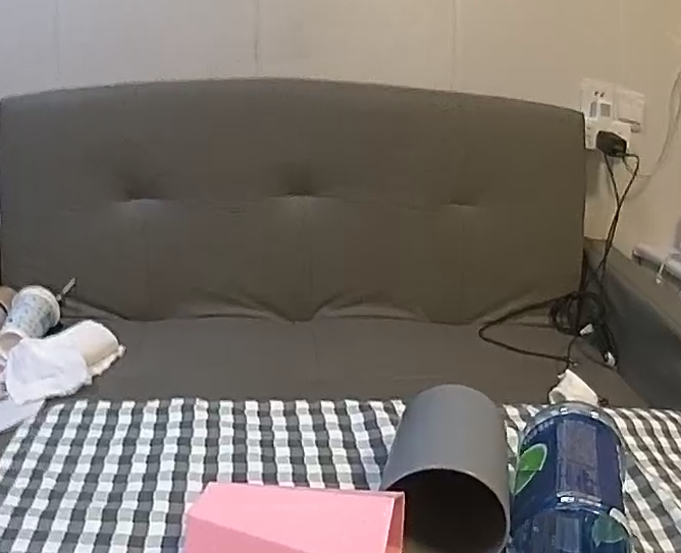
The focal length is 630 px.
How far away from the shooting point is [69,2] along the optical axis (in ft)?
3.605

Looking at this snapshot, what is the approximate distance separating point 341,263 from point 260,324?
0.615 feet

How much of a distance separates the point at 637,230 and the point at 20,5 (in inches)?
55.75

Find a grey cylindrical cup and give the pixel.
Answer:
(450, 481)

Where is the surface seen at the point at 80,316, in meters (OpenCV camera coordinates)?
(-0.473, 0.061, 1.082)

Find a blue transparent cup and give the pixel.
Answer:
(571,503)

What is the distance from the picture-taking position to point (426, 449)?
0.980 feet

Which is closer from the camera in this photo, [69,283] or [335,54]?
[69,283]

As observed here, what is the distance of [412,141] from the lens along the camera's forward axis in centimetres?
116.3

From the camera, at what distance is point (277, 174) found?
44.84 inches

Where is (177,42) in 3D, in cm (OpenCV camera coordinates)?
(-29.3, -47.6, 115.7)

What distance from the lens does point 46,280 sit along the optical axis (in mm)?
1099

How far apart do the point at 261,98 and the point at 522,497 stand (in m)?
0.958

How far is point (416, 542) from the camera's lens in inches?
12.41

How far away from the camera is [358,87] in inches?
45.63

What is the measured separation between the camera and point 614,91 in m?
1.280

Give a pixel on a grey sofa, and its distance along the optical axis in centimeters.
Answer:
(298, 227), 114.9 centimeters

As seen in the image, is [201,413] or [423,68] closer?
[201,413]

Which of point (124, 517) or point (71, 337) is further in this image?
point (71, 337)

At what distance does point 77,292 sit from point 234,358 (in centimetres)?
36.4
